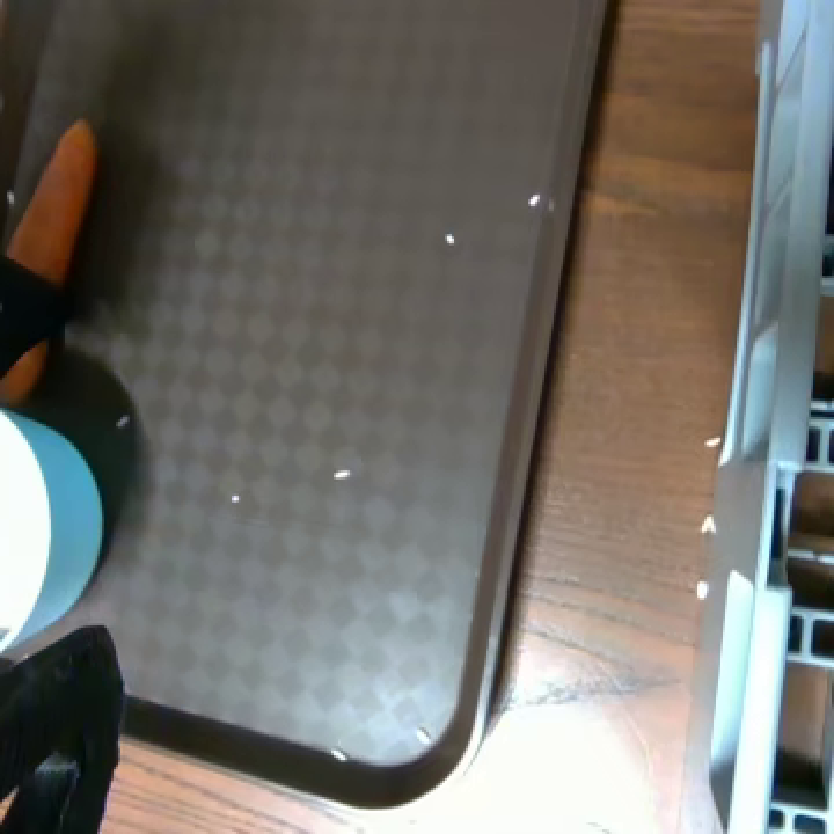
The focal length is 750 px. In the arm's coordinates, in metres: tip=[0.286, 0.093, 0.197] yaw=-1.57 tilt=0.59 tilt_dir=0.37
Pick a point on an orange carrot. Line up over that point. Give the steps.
Orange carrot: pixel (40, 246)
Going straight down, the gripper lands at: (609, 563)
Error right in the image ~ -0.261 m
Error up in the image ~ 0.140 m
Image right, in the arm's axes = (cos(yaw), sin(yaw)) = (cos(-1.57), sin(-1.57)) = (0.001, -1.000)
Image up, in the arm's axes = (-sin(yaw), cos(yaw)) = (1.000, 0.001)
Move = error right * image right + error up * image up = -0.261 * (0.001, -1.000) + 0.140 * (1.000, 0.001) = (0.140, 0.261) m
Target = tip + move = (0.286, 0.093) + (0.140, 0.261) = (0.426, 0.354) m
Length of the move = sqrt(0.140**2 + 0.261**2) = 0.296 m
Lined up already (within 0.02 m)? 0.296 >= 0.02, so no
